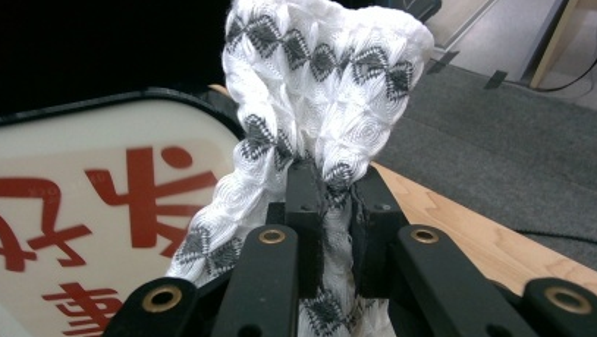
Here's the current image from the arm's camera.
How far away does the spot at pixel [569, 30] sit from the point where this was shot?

47 inches

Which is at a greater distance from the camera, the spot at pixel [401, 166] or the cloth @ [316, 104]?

the spot at pixel [401, 166]

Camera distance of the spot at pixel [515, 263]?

12 inches

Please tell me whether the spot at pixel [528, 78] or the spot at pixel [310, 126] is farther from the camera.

the spot at pixel [528, 78]

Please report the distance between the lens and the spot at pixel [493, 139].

46 inches

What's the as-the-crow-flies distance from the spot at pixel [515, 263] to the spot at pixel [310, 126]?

12 inches

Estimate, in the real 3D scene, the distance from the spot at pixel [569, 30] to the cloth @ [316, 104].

63 inches

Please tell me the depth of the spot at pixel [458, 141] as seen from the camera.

48 inches

